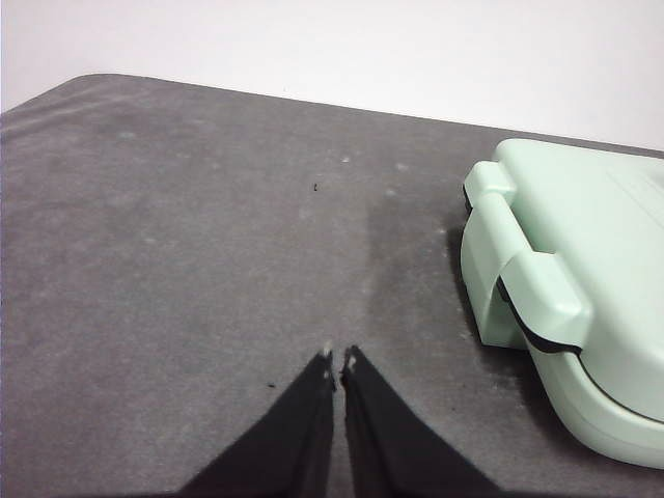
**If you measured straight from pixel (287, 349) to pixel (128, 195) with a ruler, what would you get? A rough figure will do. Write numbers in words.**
Two hundred eighteen millimetres

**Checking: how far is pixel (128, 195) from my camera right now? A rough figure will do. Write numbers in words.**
Four hundred one millimetres

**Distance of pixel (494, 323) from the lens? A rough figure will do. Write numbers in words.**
Two hundred eighty-six millimetres

